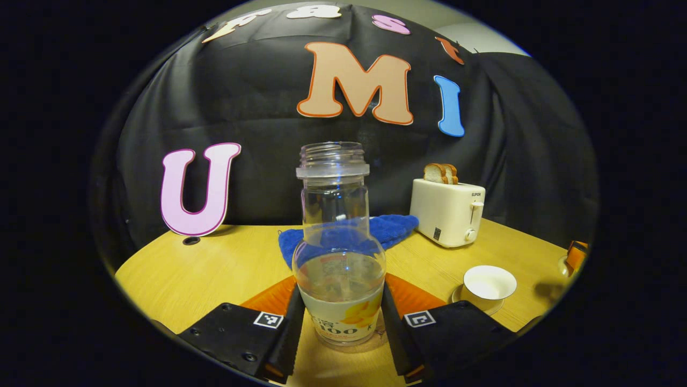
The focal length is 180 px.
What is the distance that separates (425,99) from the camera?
461mm

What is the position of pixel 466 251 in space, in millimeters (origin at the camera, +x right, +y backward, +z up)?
(294, -311, -147)

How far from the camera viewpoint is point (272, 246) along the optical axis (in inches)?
13.88

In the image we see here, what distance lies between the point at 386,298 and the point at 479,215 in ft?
1.218

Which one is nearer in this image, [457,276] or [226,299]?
[226,299]

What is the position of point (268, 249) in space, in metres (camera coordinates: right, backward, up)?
(-0.164, -0.340, -0.132)

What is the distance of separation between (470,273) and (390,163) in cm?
41.1

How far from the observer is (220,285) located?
0.615 ft

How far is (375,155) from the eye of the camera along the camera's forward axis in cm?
48.2

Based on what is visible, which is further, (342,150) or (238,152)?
(238,152)

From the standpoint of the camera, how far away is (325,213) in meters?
0.085

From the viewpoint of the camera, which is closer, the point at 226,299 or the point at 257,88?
the point at 226,299

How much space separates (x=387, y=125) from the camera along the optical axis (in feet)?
1.513

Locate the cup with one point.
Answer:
(489, 284)

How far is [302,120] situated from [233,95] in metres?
0.238

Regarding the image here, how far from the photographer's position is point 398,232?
15.45 inches

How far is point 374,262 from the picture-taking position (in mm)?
91

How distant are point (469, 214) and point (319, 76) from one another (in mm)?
562
